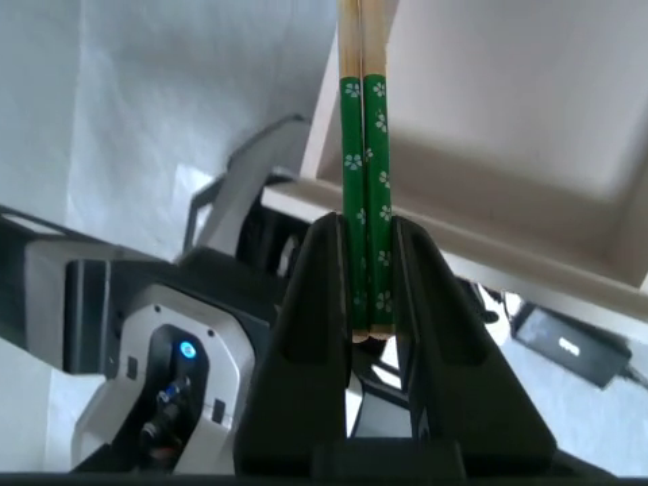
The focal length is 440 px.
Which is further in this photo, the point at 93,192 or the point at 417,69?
the point at 93,192

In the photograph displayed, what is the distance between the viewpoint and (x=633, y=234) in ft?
1.46

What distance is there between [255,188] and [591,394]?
0.77 meters

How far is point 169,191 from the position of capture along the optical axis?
1168 millimetres

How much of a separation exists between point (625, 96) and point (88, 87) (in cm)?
117.3

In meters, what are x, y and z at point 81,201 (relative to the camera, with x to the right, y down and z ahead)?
(-0.713, -0.121, 1.315)

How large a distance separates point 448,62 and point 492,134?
0.323ft

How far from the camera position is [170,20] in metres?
1.01

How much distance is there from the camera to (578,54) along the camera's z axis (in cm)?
46.6

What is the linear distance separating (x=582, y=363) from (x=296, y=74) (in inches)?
31.93

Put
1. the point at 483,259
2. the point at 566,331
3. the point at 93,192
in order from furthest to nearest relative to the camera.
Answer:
1. the point at 93,192
2. the point at 566,331
3. the point at 483,259

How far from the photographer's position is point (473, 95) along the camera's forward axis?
516 millimetres

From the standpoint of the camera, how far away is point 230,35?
0.96 meters

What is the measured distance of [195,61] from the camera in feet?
3.32

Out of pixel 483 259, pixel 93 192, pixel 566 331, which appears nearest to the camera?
pixel 483 259

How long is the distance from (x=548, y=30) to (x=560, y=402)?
72.8cm

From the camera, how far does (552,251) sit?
483mm

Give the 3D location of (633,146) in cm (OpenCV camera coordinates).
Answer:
(33.8, -10.5, 47.0)

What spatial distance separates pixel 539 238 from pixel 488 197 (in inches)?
3.13

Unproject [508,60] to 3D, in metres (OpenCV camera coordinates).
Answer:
(0.209, -0.207, 0.493)

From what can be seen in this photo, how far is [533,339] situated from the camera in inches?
33.50

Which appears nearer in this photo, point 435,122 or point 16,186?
point 435,122
